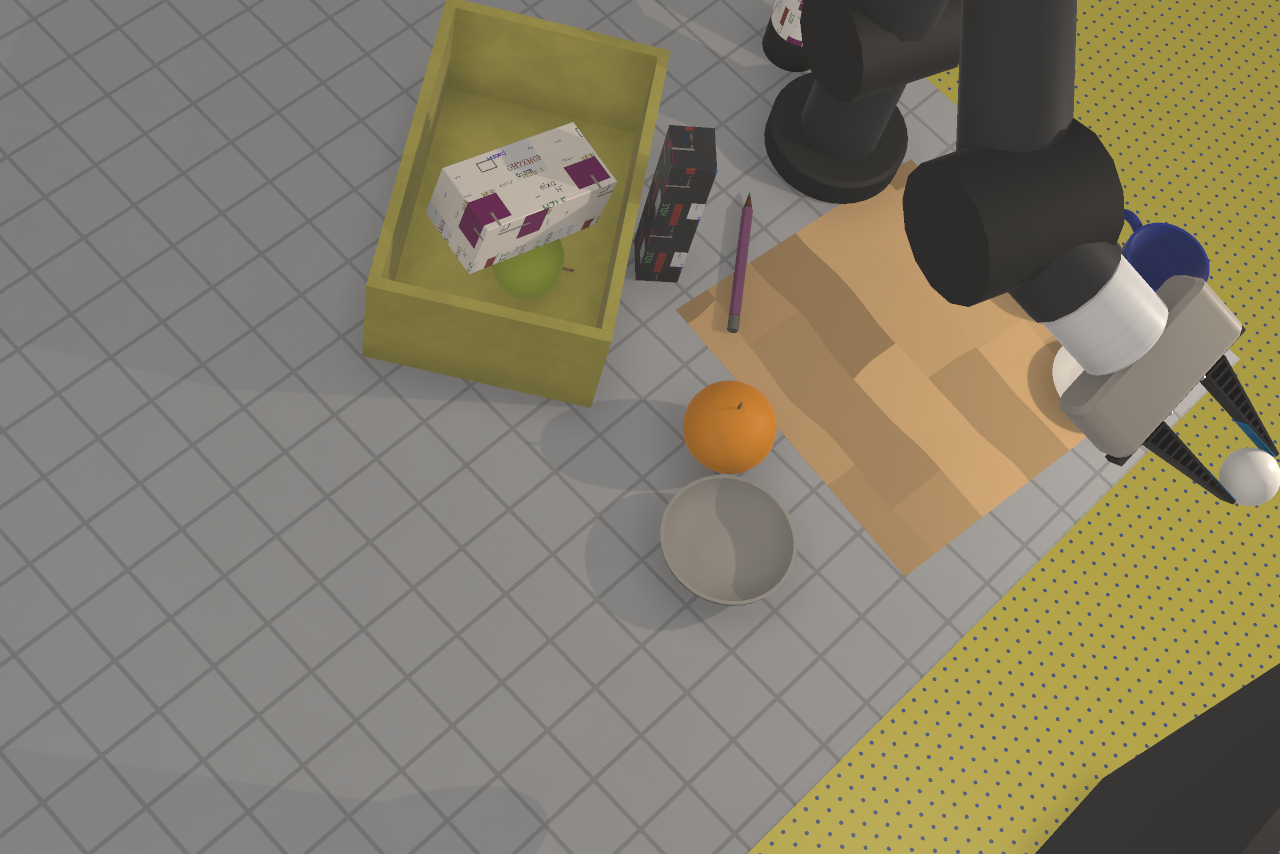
Prompt: what is distance of the pencil at (x=740, y=267) to the camera
In feet, please. Tell me briefly.
Response: I'd say 5.3 feet.

Prompt: Which is farther away in this picture, the surface at (x=910, y=741) or the bowl at (x=728, y=540)? Tell me briefly.
Response: It's the surface at (x=910, y=741).

Prompt: What distance separates the surface at (x=580, y=326) from the camera in feet? Tell me briefly.
Response: 4.7 feet, roughly.

Prompt: When you look at this photo, can you tell me which of the two, the surface at (x=449, y=356) or the surface at (x=1125, y=158), is positioned farther away from the camera that took it? Tell me briefly.
Response: The surface at (x=1125, y=158), it's more distant.

